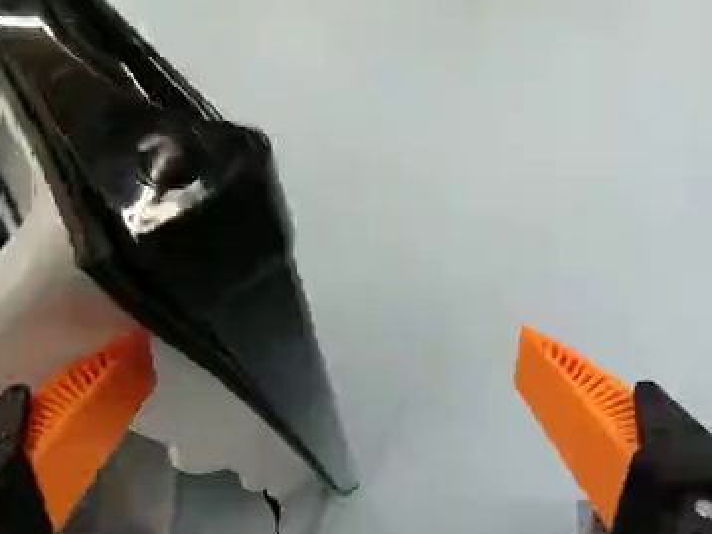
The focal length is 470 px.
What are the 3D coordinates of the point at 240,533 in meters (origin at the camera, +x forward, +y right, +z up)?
(0.735, -0.176, -0.400)

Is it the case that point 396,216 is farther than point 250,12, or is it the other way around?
point 250,12

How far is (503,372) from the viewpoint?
0.868 meters

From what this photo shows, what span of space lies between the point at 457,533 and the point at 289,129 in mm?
900

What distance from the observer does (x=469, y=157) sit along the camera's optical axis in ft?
3.658

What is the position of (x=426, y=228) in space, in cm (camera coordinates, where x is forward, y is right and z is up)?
(101.4, 14.9, 8.4)

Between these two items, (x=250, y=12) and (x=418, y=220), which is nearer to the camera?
(x=418, y=220)

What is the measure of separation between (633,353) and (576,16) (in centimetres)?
102.5

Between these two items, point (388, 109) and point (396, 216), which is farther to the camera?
point (388, 109)

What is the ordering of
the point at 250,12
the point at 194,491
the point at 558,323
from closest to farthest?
the point at 194,491 < the point at 558,323 < the point at 250,12

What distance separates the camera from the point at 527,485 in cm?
77.7

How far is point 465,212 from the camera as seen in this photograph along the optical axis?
103.6 cm

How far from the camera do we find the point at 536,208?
1.045 meters

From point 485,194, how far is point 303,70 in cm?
61.3

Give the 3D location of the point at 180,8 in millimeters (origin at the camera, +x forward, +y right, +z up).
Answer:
(1416, -553, 816)

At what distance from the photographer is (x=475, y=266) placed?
3.198 feet

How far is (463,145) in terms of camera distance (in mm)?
1133

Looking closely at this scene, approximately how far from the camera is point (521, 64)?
4.177ft

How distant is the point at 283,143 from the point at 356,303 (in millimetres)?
455

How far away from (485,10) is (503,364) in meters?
1.088

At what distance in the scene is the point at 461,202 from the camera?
3.440 ft

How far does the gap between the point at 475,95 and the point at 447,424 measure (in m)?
0.825

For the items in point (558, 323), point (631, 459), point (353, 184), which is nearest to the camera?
point (631, 459)
